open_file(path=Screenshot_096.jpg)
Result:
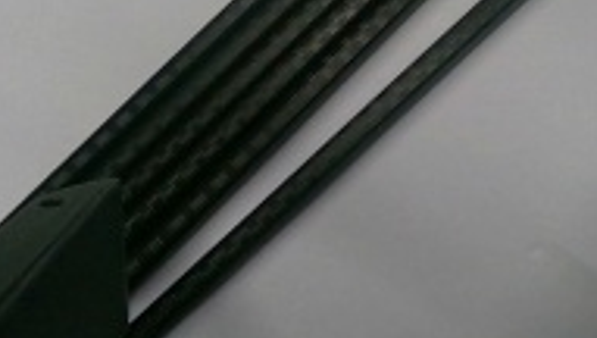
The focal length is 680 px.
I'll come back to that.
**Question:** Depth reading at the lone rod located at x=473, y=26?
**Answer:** 0.13 m

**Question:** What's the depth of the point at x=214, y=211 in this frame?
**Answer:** 0.12 m

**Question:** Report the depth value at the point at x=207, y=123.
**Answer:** 0.12 m

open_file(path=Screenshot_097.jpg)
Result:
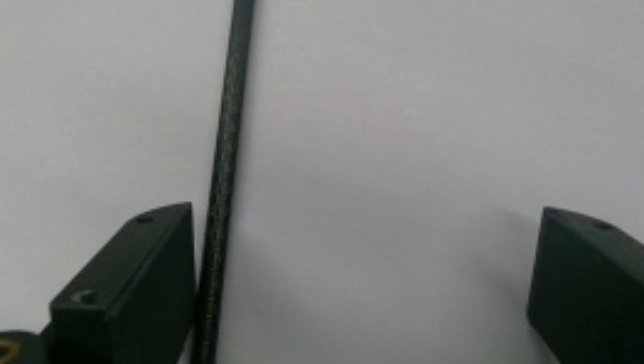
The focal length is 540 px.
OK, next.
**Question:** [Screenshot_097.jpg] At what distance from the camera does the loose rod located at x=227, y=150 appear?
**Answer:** 0.13 m

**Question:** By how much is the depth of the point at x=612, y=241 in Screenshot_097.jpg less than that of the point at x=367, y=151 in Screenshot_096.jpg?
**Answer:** 0.04 m

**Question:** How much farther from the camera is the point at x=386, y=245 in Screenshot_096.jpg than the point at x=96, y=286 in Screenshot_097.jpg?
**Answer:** 0.05 m

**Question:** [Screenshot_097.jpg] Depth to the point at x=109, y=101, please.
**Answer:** 0.13 m

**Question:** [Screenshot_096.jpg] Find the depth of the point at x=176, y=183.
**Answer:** 0.12 m

